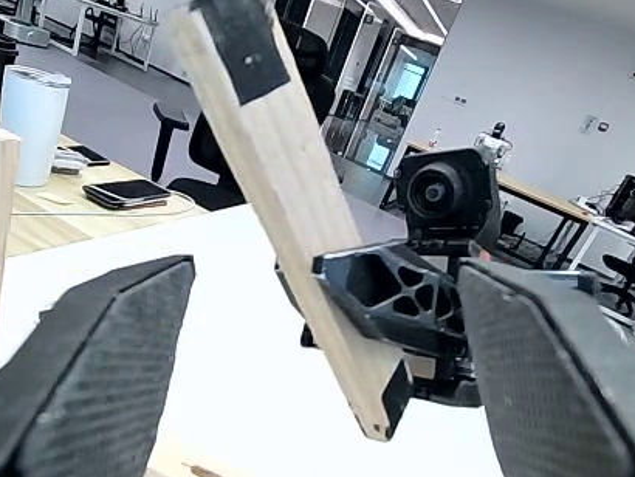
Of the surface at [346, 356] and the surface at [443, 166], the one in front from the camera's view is the surface at [346, 356].
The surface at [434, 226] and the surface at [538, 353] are 0.155 m apart.
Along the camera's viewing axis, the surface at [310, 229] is 0.144 m out.
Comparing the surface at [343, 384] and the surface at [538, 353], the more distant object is the surface at [343, 384].
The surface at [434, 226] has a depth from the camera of 0.218 m.
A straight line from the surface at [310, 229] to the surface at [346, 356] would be 0.045 m long.
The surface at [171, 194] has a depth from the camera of 0.967 m.
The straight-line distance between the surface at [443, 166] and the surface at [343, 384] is 0.108 m.
